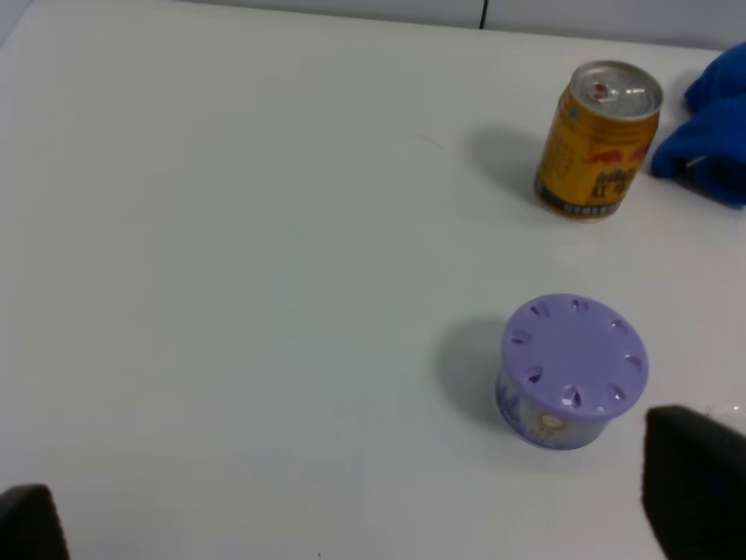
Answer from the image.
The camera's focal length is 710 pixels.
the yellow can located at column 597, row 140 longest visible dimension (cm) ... 10.9
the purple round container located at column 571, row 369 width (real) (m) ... 0.087
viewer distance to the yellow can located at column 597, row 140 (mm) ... 469
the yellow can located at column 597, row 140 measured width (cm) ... 6.6
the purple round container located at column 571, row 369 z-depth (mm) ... 373
